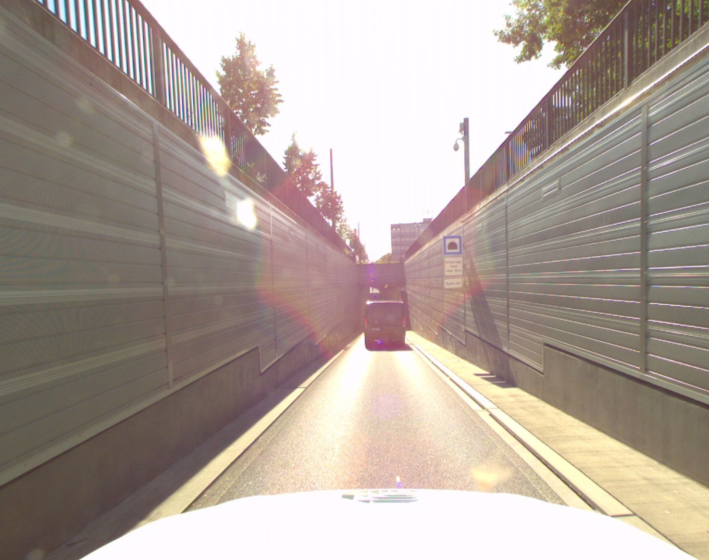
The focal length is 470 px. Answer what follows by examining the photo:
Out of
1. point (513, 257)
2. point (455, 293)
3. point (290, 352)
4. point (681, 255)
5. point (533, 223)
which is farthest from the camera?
point (455, 293)

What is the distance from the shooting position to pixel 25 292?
9.75 feet

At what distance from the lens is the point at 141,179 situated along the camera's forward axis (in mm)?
4517

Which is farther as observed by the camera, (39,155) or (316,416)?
(316,416)

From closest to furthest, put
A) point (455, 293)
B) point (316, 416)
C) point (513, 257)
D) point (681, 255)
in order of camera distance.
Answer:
point (681, 255) < point (316, 416) < point (513, 257) < point (455, 293)

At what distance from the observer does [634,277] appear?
4.77 meters

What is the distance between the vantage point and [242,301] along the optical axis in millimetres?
7489

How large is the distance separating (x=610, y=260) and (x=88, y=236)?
520cm

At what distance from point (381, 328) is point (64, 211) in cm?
1908

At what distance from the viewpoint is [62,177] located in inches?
133

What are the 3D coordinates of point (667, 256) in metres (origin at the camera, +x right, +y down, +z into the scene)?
(2.91, -0.20, 4.22)

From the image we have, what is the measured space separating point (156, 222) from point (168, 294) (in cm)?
72

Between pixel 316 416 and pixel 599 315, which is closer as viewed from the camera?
pixel 599 315

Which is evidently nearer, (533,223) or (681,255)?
(681,255)

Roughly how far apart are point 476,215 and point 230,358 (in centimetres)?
795

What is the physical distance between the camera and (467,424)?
6.26m

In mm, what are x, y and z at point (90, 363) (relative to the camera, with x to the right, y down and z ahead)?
(-1982, 634, 3570)

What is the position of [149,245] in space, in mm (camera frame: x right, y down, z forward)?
(-1932, -309, 4537)

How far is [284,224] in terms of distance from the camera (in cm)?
1127

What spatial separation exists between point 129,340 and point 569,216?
18.4 feet

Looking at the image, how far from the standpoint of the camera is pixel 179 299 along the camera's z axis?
17.0 ft

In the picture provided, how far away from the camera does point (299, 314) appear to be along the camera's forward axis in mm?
12753

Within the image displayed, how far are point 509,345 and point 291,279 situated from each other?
5565 millimetres
